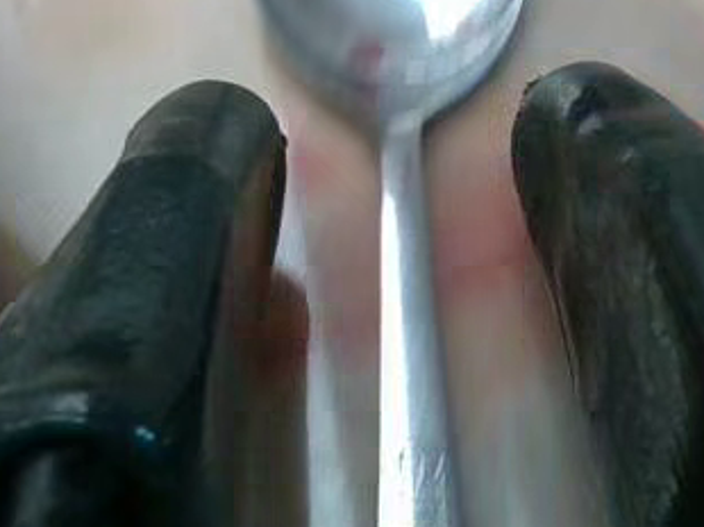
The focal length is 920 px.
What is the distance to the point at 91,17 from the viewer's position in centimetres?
13.4

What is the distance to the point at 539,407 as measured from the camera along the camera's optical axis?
9.6cm

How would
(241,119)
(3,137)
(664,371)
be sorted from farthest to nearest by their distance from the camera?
(3,137) > (241,119) > (664,371)

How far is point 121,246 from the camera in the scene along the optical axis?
6.7 cm

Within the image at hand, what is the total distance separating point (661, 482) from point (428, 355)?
0.029 metres

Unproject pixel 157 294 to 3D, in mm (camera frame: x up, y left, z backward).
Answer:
(-2, 13, -63)

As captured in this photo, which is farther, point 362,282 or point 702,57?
point 702,57

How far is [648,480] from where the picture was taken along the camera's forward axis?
6.8 cm

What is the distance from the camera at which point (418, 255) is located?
0.099 metres

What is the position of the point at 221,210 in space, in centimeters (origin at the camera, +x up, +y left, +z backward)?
(0.4, 1.1, -7.6)

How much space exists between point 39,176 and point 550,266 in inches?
2.54

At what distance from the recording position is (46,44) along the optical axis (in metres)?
0.132

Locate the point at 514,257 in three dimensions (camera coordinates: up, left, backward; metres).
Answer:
(0.001, -0.019, -0.107)

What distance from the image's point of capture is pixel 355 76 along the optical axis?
0.125 meters

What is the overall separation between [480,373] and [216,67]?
0.058 meters

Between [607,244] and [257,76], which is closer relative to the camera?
[607,244]

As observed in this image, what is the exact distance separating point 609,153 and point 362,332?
3.5 cm

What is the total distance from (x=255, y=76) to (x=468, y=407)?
60 millimetres

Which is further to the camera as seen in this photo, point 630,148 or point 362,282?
point 362,282

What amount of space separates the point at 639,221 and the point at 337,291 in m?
0.043

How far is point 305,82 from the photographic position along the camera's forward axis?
0.134m

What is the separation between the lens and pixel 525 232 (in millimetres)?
108

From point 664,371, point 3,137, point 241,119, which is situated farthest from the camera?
point 3,137
